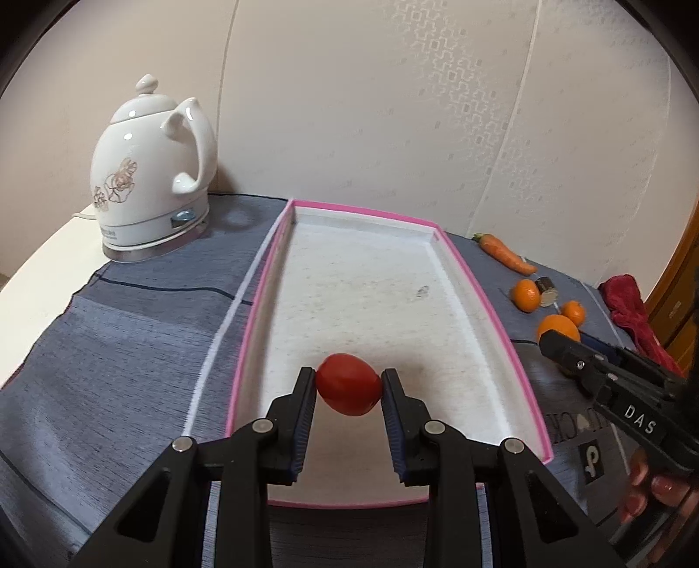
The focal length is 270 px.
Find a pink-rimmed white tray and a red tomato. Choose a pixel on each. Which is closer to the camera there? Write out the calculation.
Pink-rimmed white tray: pixel (379, 286), depth ≈ 25.3 cm
Red tomato: pixel (350, 387), depth ≈ 10.6 cm
Compare the depths: 10.6 < 25.3
Answer: red tomato
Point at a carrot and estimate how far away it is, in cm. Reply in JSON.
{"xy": [489, 243], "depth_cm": 35.7}
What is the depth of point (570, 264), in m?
0.399
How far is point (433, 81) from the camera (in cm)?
23.8
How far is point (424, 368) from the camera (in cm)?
19.0
